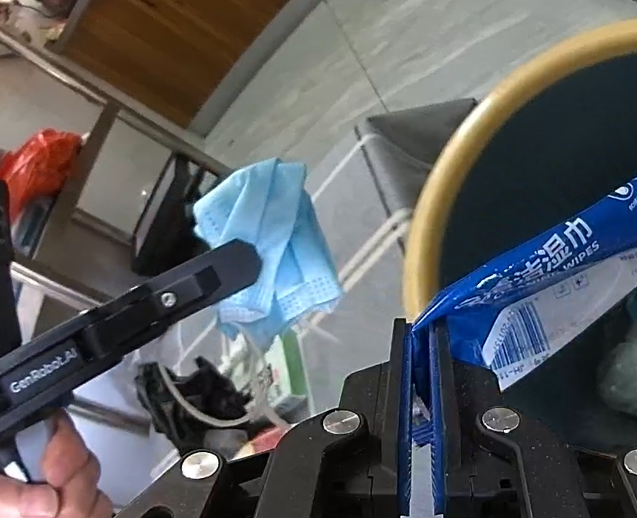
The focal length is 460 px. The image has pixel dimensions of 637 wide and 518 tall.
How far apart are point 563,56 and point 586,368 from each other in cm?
26.6

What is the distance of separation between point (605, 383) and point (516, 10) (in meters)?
0.665

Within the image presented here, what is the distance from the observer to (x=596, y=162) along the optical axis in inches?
11.20

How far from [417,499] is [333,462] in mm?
204

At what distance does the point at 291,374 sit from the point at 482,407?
295mm

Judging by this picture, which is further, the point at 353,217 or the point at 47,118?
the point at 47,118

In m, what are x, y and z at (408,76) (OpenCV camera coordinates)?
(0.173, -0.368, 0.854)

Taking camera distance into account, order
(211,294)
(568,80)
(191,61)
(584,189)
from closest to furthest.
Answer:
(211,294) → (568,80) → (584,189) → (191,61)

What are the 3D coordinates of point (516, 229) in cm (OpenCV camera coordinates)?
(14.1, -2.1, 30.4)

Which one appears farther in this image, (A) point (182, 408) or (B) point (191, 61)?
(B) point (191, 61)

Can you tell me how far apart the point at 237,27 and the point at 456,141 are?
1.563 metres

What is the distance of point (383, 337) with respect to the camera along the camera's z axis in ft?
1.034

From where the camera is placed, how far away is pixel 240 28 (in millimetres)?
1568

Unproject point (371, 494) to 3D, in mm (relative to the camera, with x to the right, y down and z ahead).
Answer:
(7, 40, 70)

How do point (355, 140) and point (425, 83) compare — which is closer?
point (355, 140)

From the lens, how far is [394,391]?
0.302ft

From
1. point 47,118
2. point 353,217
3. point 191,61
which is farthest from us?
point 191,61

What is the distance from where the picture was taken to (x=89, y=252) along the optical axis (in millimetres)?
1134

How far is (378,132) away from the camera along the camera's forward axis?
0.437 m

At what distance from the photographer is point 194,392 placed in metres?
0.363

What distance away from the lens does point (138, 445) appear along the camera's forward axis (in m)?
0.876

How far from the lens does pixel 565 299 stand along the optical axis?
0.121 m

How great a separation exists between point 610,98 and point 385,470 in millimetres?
278
